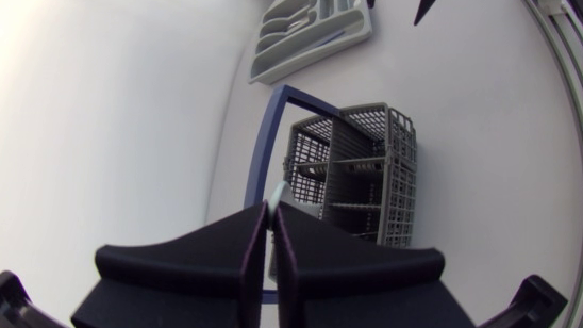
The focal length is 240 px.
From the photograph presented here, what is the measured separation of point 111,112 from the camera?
538 mm

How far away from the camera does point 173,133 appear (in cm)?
67.8

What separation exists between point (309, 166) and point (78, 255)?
26.01 inches

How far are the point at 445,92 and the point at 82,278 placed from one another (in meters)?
0.92

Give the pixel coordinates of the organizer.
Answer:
[311, 26]

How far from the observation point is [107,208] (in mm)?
518

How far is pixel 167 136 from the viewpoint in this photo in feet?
2.18

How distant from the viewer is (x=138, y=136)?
599mm

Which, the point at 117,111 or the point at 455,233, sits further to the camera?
the point at 117,111

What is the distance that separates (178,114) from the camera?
690 millimetres

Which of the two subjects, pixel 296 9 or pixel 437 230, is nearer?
pixel 437 230

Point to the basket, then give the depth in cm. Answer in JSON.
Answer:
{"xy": [360, 175], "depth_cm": 30.1}

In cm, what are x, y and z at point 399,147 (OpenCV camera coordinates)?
(11.8, -1.7, 24.4)

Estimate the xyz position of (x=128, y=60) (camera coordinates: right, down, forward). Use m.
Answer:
(-0.502, -0.319, 0.571)

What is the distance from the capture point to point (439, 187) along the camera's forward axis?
27.8 cm

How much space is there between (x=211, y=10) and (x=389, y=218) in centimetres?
96.9

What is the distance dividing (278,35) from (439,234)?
0.61 m

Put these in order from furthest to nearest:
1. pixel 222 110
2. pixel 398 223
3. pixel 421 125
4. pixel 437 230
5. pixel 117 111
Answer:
pixel 222 110, pixel 117 111, pixel 421 125, pixel 437 230, pixel 398 223

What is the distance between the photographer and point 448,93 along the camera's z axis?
28.9 centimetres
